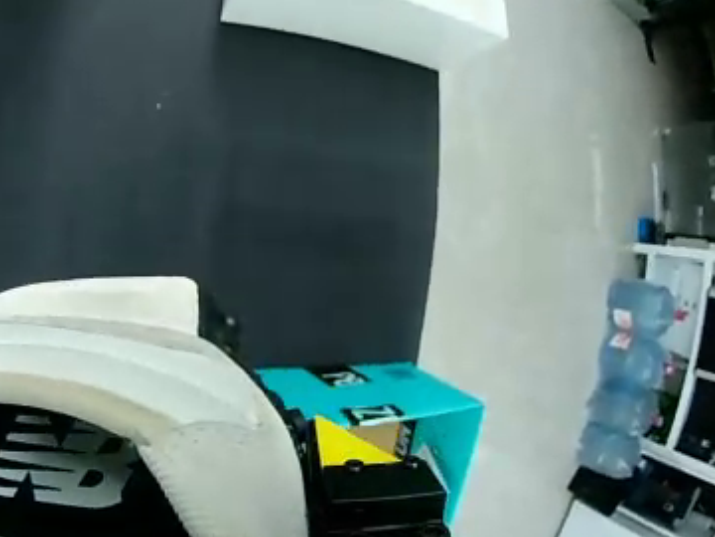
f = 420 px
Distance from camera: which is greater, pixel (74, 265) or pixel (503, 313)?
pixel (503, 313)

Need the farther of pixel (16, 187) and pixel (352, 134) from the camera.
pixel (352, 134)

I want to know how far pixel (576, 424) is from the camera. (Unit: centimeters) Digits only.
216.8

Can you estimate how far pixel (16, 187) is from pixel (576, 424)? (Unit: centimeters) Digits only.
270.1

